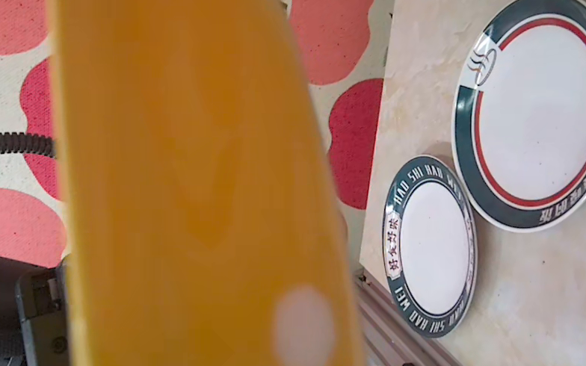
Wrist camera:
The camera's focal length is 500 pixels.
Prompt: Find the distance between point [525, 20] and the camera.
[A] 16.4 inches
[B] 3.5 inches
[C] 35.5 inches
[D] 7.6 inches
Response: A

Prompt: Now determine: point [537, 90] or point [396, 231], which is farther from the camera?
[A] point [537, 90]
[B] point [396, 231]
Response: B

Prompt: Find the distance between point [425, 240] and point [396, 231].
[A] 2.3 inches
[B] 3.4 inches
Response: A

Prompt: How far from point [537, 90] is point [560, 203]?
[A] 3.7 inches
[B] 2.4 inches
Response: A

